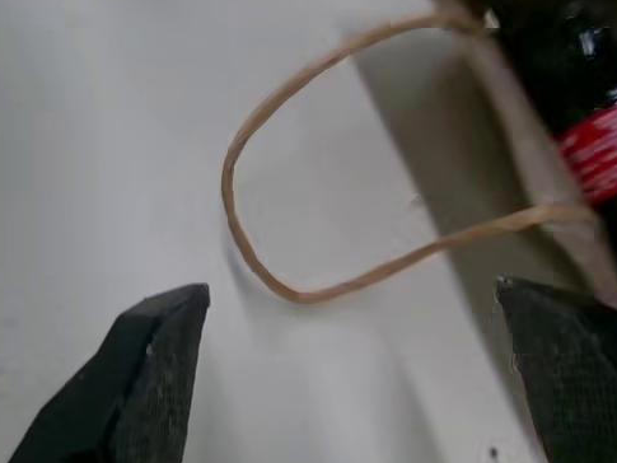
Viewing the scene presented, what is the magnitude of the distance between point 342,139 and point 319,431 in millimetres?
108

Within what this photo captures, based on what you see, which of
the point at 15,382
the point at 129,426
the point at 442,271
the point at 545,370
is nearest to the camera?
the point at 129,426

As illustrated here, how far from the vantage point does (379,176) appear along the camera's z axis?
0.20 m

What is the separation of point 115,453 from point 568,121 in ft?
0.55

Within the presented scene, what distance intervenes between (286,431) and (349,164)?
99 millimetres

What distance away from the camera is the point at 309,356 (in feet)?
0.52

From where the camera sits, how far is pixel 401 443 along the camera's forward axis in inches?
6.08

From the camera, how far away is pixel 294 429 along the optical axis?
0.15m

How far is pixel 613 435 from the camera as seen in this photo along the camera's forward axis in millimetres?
64

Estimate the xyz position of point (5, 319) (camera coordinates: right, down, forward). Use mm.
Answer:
(-86, 25, 140)

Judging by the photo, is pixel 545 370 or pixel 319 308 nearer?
pixel 545 370

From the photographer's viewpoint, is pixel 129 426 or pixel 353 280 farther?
pixel 353 280

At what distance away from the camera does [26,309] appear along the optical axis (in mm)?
142

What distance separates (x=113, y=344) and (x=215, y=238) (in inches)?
3.70

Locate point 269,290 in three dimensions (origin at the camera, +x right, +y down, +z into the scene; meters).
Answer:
(-0.013, 0.019, 0.162)

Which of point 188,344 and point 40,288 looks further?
point 40,288

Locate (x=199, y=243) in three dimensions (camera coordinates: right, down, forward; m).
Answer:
(-0.035, 0.004, 0.162)

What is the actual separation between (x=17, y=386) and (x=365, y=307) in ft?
0.35

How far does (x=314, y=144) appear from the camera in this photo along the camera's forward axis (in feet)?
0.63

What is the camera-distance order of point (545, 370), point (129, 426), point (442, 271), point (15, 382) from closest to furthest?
point (129, 426)
point (545, 370)
point (15, 382)
point (442, 271)

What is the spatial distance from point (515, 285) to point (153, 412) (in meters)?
0.07

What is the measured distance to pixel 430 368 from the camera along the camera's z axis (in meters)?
0.17

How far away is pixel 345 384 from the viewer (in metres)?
0.16
